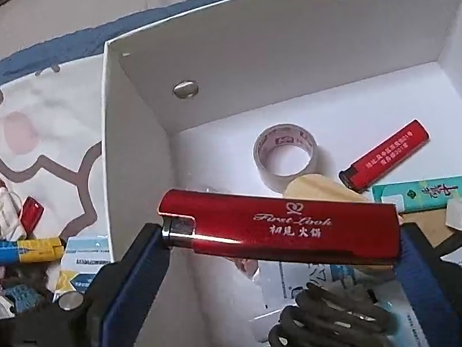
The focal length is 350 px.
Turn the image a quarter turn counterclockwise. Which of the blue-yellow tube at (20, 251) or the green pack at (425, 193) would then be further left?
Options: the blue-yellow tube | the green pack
the green pack
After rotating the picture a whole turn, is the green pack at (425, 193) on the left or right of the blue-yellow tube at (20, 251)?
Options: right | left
right
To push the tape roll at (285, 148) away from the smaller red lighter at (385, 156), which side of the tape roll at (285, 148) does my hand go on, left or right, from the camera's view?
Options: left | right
right
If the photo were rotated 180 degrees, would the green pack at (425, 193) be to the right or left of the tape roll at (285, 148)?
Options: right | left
left
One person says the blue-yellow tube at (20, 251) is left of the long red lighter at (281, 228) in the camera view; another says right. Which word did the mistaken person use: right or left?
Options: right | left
right
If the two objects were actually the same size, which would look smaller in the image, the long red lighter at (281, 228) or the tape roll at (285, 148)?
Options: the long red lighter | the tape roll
the tape roll
